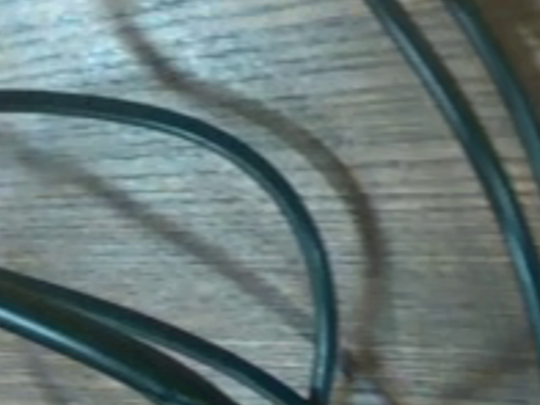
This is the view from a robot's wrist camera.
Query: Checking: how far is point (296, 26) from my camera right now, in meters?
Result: 0.133 meters
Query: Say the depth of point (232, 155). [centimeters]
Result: 13.9 centimeters
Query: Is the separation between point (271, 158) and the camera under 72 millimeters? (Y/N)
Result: N
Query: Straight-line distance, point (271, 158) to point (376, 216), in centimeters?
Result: 1.9 centimeters
